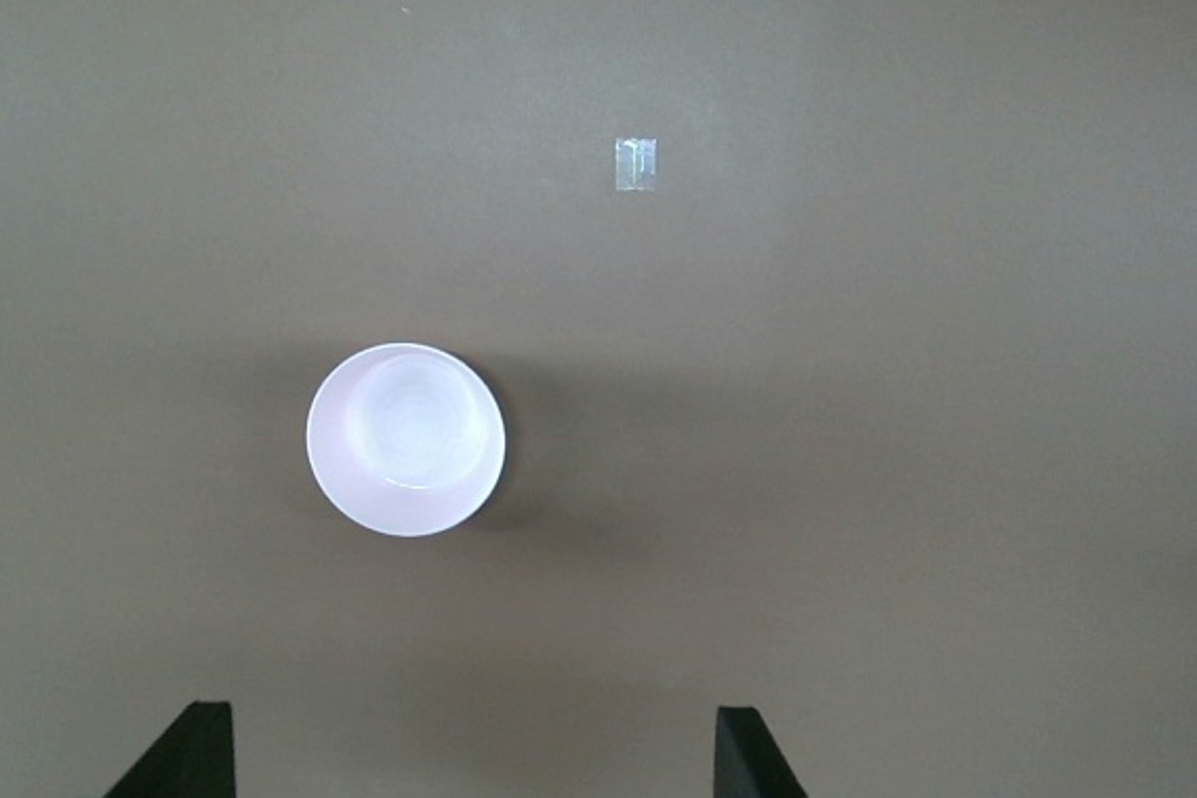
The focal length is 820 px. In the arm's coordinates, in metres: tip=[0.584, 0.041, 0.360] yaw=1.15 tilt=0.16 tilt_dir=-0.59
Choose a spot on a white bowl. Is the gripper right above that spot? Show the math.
White bowl: at (404, 422)
Where the gripper would land: (530, 365)
Error right in the image: about -0.083 m
Error up in the image: about -0.036 m
Image right, in the arm's axes = (cos(yaw), sin(yaw)) = (cos(1.15), sin(1.15)) = (0.408, 0.913)
Image up, in the arm's axes = (-sin(yaw), cos(yaw)) = (-0.913, 0.408)
Move = error right * image right + error up * image up = -0.083 * (0.408, 0.913) + (-0.036) * (-0.913, 0.408) = (-0.001, -0.090) m
Goal = tip + move = (0.584, 0.041) + (-0.001, -0.090) = (0.583, -0.049) m
Distance to move = sqrt((-0.001)^2 + (-0.090)^2) = 0.090 m
Lined up (within 0.02 m)? 0.090 >= 0.02, so no
